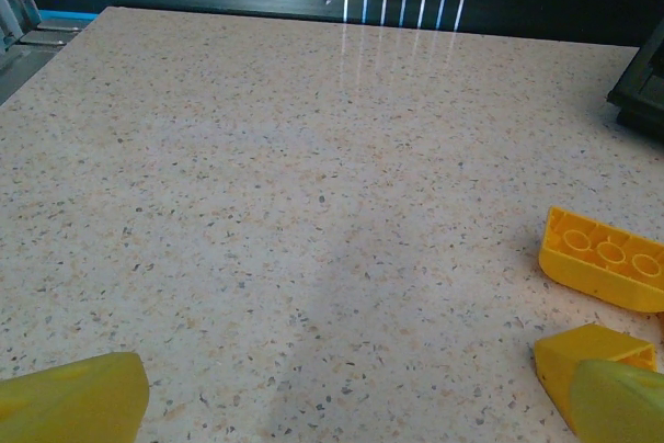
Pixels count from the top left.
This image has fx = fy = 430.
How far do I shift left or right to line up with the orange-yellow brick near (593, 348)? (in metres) 0.092 to the right
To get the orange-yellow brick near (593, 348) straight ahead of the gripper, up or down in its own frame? down
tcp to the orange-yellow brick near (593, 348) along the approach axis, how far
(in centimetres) 5.9
